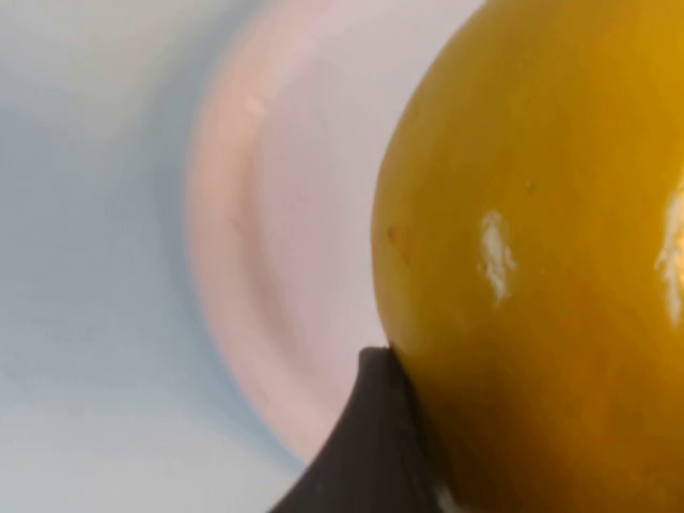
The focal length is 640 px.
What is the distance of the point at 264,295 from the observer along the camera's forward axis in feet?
0.777

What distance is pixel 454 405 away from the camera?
8.7cm

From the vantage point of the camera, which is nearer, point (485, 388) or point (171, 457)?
point (485, 388)

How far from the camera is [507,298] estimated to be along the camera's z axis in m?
0.078

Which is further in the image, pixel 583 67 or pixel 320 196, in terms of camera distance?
pixel 320 196

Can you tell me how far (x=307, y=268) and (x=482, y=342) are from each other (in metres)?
0.159

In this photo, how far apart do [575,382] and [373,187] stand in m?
0.169

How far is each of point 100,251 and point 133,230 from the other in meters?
0.015

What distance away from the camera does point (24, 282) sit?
0.250m

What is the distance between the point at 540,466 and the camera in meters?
0.080

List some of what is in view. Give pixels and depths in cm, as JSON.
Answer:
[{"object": "mango", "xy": [545, 267], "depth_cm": 7.5}]

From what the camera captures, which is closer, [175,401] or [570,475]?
[570,475]

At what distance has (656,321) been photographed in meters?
0.071

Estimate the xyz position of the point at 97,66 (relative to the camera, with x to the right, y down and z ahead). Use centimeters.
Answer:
(-9.5, -7.9, 25.7)

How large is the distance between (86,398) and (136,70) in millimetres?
128

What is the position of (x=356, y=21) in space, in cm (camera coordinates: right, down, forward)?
(0.7, -9.1, 24.2)

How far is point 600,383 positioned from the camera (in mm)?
73

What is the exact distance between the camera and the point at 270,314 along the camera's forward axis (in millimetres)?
236
